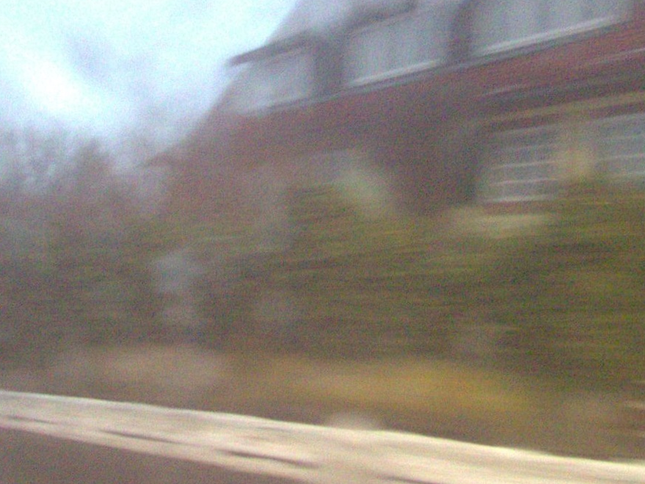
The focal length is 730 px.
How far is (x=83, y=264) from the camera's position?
31.4ft

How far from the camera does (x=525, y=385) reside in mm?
6545

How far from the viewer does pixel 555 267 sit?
632cm

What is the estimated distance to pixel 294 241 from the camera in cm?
770

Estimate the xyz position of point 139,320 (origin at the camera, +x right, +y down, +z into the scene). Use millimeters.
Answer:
(-2315, 964, 9033)

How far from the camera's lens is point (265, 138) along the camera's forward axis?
9843 millimetres

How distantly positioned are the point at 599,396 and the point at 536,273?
108cm

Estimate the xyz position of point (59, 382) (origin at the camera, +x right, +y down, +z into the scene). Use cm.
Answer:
(-376, 194, 1001)

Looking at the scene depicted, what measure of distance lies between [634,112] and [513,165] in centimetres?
179

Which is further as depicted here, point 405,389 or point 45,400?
point 45,400

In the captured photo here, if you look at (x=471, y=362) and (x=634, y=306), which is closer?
(x=634, y=306)

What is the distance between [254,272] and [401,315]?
1847 millimetres

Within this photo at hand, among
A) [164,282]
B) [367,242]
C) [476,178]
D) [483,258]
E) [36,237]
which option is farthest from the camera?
[476,178]

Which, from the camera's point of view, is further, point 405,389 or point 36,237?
point 36,237

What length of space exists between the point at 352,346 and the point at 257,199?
109 inches

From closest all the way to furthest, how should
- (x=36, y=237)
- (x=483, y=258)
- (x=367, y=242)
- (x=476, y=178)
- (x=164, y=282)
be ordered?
(x=483, y=258) → (x=367, y=242) → (x=164, y=282) → (x=36, y=237) → (x=476, y=178)

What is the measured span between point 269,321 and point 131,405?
2.31m

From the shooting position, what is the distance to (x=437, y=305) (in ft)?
22.9

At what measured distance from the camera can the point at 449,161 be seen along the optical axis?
11.1 meters

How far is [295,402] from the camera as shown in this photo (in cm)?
781

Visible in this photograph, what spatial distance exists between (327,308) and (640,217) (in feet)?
9.59

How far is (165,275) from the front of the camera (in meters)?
8.83

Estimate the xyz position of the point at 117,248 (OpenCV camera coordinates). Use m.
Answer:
(-2.66, 0.07, 9.25)
